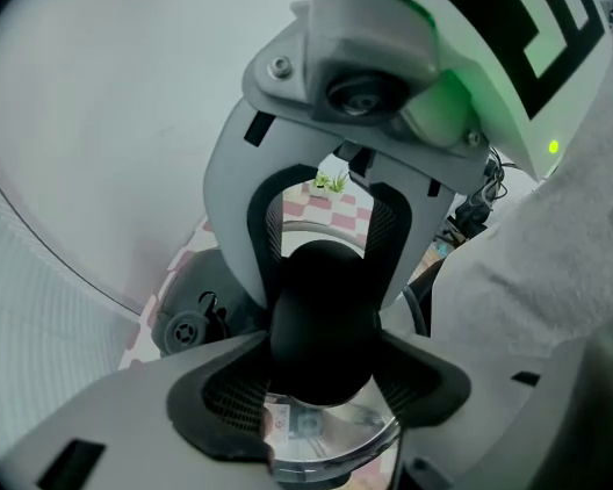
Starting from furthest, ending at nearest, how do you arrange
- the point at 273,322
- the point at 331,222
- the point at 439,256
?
the point at 439,256
the point at 331,222
the point at 273,322

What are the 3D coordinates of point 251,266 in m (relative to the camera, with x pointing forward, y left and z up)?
(0.103, 0.033, -0.013)

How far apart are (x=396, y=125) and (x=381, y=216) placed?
0.058 metres

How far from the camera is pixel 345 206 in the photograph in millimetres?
611

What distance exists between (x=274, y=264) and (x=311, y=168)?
6.5 cm

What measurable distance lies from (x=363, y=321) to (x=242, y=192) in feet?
0.300

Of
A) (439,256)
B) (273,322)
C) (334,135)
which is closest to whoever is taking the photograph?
(334,135)

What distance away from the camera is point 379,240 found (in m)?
0.110

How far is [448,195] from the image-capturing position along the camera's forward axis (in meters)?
0.078

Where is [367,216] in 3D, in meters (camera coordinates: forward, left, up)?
(0.596, -0.216, 0.102)

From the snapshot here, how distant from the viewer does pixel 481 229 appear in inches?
54.02

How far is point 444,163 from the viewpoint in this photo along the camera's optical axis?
65 mm

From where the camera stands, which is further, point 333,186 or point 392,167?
point 333,186

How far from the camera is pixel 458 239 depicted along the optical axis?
1.666 metres

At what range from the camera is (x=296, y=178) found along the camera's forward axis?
3.11 inches

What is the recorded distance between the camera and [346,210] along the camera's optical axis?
0.596 meters

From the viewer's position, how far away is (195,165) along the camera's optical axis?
0.528 meters

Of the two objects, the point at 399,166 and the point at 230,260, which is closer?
the point at 399,166

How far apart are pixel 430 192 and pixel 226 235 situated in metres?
0.115

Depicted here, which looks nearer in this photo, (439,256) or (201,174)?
(201,174)

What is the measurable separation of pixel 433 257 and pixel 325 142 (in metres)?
2.028

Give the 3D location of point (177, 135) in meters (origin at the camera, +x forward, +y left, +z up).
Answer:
(0.418, 0.398, 0.332)

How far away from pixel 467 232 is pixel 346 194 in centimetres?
177.0
